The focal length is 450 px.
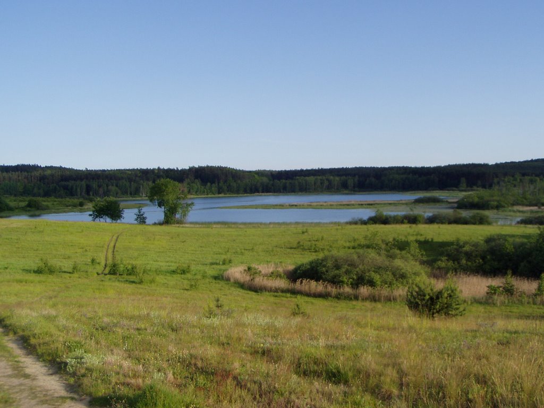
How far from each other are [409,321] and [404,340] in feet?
13.1

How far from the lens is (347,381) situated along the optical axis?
638 cm

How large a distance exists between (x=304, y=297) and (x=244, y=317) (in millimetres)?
10986

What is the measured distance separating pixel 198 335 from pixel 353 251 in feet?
80.1

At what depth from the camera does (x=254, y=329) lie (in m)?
10.0

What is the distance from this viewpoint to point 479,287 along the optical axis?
955 inches

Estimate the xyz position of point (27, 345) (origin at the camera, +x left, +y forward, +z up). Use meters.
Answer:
(4.85, 8.91, -2.80)

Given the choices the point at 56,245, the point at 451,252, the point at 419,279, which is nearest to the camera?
the point at 419,279

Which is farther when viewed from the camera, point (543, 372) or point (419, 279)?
point (419, 279)

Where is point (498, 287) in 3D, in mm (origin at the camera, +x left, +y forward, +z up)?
(-11119, 22047, -4090)

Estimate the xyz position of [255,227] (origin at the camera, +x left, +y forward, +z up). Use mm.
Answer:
(2231, 61719, -3255)

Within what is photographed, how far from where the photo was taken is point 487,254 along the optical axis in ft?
102

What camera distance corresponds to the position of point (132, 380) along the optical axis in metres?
6.31

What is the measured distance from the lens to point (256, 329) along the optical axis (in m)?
10.1

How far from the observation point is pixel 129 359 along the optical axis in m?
7.36

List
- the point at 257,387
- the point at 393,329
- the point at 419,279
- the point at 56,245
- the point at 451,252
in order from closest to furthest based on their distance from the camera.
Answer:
the point at 257,387, the point at 393,329, the point at 419,279, the point at 451,252, the point at 56,245

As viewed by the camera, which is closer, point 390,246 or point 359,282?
point 359,282

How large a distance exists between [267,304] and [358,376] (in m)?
14.2

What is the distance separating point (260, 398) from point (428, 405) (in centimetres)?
207

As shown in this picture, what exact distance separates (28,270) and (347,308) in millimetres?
19647

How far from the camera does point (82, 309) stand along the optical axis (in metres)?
13.8

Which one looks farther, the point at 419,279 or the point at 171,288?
the point at 171,288

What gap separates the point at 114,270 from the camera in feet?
91.0
